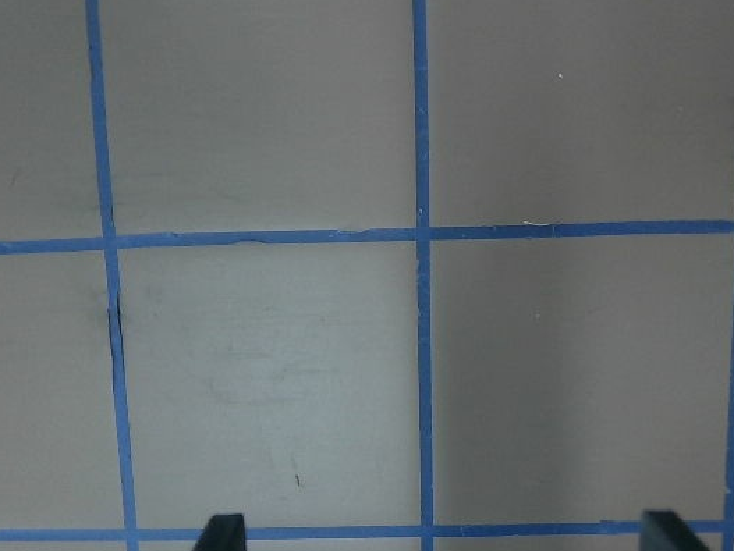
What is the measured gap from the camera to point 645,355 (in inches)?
19.19

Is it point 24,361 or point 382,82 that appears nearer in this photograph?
point 382,82

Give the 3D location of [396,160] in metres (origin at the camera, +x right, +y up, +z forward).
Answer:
(0.022, 0.086, 0.484)

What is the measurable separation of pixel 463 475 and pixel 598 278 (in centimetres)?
18.6

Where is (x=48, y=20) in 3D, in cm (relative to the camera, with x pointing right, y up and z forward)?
(-23.6, 18.9, 48.9)

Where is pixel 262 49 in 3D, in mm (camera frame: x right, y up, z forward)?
(-77, 167, 482)

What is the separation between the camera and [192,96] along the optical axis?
0.49 metres

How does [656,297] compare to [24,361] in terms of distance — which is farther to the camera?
[24,361]

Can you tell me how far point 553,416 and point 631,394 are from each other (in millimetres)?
62

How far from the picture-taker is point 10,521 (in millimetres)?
529

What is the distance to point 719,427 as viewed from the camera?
0.49 meters

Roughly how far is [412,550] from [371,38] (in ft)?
1.31

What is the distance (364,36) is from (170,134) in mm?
161

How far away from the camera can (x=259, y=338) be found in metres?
0.50

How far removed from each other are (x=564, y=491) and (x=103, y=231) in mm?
413

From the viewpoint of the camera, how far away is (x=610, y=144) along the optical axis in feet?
1.56

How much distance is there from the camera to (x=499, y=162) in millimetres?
480

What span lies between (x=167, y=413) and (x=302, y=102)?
0.26 m

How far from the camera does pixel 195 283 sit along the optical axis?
0.50 m

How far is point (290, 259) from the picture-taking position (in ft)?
1.63
